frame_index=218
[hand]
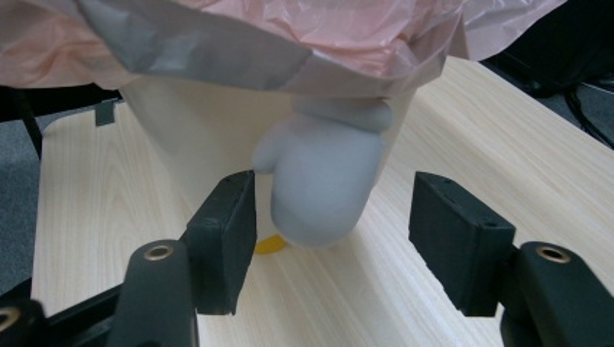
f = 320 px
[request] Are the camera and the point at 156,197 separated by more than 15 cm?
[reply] Yes
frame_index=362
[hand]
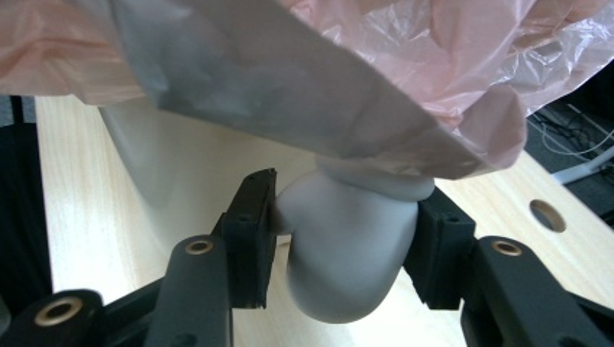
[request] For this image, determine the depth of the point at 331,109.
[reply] The point at 331,109 sits about 5.8 cm away.
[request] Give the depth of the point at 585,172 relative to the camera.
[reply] The camera is 162.0 cm from the point at 585,172.
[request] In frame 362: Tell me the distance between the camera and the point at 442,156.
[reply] It's 6.8 cm away.
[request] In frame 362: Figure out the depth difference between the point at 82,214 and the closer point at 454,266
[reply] by 18.4 cm
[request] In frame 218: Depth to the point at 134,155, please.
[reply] 34.6 cm from the camera.
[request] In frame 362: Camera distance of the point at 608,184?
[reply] Approximately 166.5 cm.
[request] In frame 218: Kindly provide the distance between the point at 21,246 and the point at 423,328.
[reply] That's roughly 116.1 cm.
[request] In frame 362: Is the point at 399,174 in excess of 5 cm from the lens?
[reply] Yes
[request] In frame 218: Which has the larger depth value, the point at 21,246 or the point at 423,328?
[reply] The point at 21,246 is further away.
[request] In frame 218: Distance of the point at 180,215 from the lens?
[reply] Its depth is about 29.7 cm.
